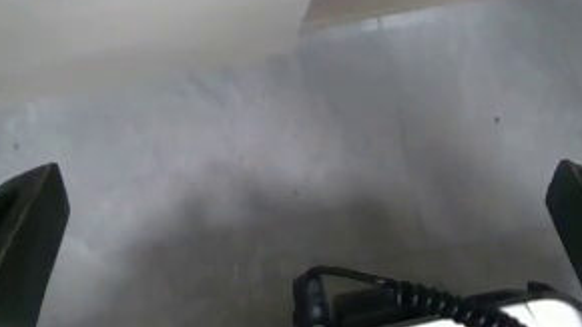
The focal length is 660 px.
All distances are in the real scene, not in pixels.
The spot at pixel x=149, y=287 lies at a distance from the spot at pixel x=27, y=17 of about 14.9 inches.
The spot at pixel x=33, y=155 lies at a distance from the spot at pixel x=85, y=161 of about 2.1 inches.
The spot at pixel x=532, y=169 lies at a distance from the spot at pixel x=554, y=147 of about 1.5 inches.
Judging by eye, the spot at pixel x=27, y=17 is 15.2 inches from the camera.
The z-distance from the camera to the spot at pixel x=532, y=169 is 29.9 inches.
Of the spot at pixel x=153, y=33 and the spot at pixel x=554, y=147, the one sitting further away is the spot at pixel x=554, y=147.
